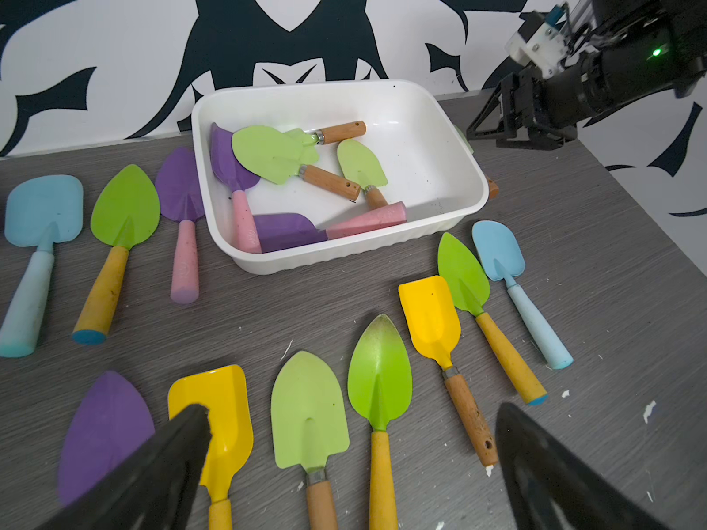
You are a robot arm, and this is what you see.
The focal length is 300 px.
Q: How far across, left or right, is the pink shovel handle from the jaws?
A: 0.174 metres to the left
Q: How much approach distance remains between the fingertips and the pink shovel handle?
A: 0.216 metres
